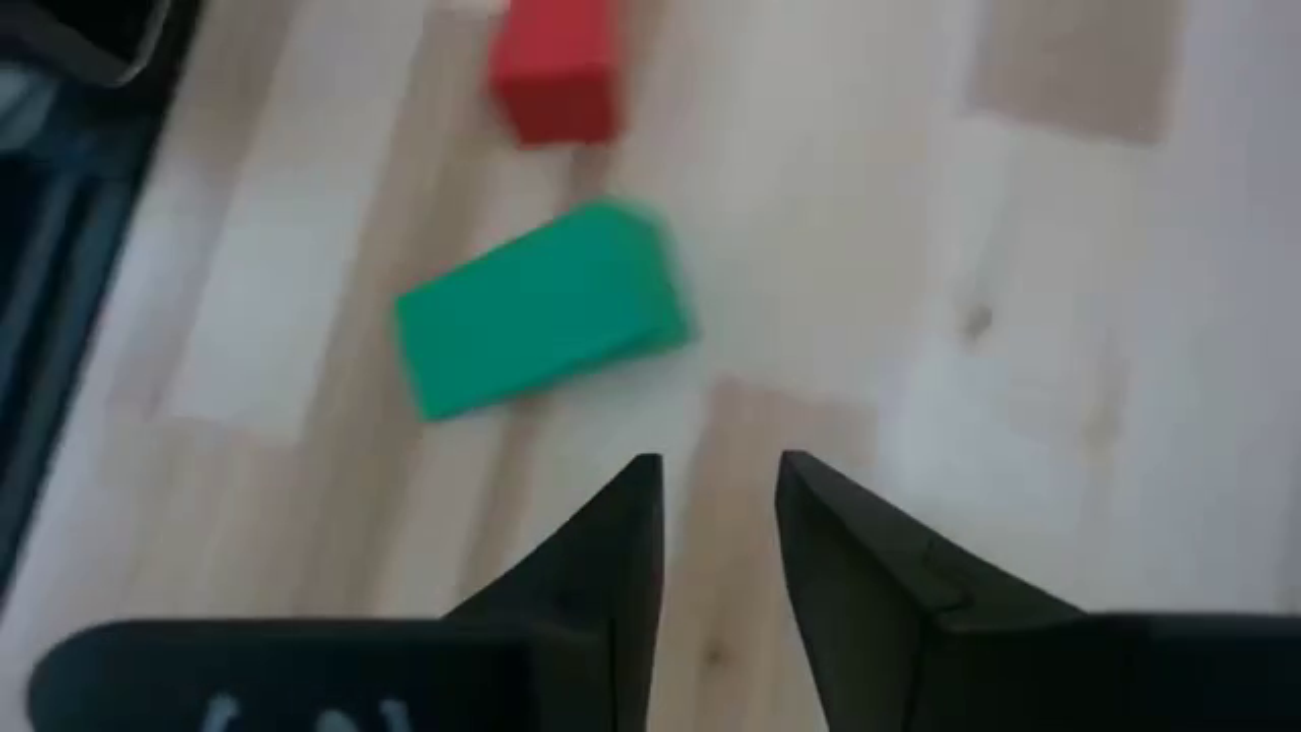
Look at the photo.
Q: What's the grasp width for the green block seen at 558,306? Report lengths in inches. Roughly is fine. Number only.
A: 1
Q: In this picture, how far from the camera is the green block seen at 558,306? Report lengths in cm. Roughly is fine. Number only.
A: 13
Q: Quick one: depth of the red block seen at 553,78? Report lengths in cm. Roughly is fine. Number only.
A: 12
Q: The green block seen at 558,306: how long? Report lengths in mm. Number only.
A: 61
